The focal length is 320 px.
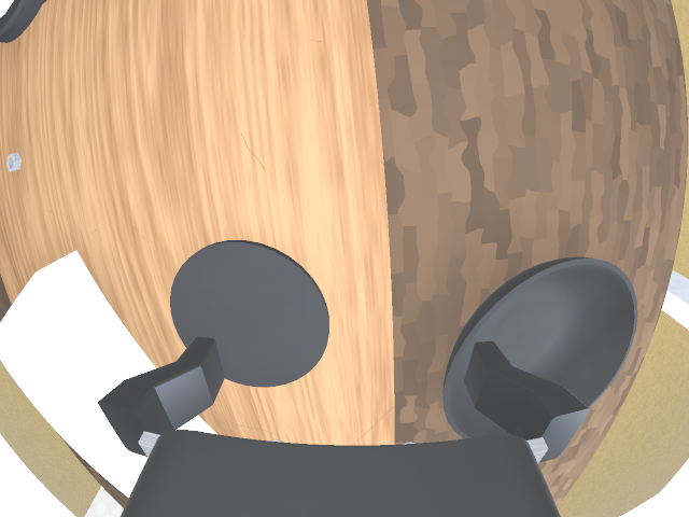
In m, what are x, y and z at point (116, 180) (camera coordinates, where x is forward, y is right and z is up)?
(0.152, -0.132, 0.045)

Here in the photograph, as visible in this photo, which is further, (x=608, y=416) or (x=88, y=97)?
(x=608, y=416)

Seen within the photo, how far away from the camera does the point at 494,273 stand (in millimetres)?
168

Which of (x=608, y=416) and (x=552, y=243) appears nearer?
(x=552, y=243)

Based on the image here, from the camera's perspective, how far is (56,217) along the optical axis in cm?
15.9

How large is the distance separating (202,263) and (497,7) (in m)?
0.210

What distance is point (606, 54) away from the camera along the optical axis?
0.392 ft

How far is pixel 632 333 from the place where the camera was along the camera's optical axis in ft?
0.449

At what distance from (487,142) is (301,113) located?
0.302ft

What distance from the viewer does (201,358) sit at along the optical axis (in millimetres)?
112

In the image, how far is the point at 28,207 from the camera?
0.156 meters

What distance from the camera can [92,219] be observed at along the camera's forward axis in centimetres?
16.0

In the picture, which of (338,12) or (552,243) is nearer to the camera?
(338,12)

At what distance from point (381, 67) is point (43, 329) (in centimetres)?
25.2

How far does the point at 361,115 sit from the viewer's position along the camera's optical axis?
0.141 meters

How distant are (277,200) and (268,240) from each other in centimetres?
2.1

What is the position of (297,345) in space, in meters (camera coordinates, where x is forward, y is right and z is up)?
(0.180, -0.027, -0.050)

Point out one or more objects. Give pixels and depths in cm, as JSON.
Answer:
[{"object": "box", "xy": [75, 363], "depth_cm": 14.9}, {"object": "bowl", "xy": [548, 334], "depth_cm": 17.8}, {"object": "nut", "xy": [14, 162], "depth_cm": 13.8}, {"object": "coaster", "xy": [252, 311], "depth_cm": 17.3}]
